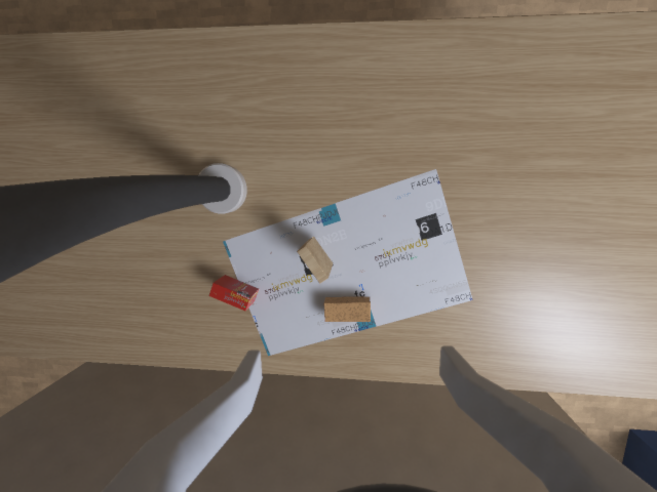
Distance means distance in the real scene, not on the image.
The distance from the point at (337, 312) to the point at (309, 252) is 147 mm.
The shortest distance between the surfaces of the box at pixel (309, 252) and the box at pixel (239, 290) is 133 mm.
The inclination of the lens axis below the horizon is 78 degrees.
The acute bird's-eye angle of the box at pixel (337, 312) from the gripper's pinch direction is 1 degree.
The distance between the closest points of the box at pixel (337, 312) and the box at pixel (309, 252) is 57 mm.
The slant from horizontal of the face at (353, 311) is 0 degrees.
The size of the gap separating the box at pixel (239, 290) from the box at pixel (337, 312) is 131 mm.
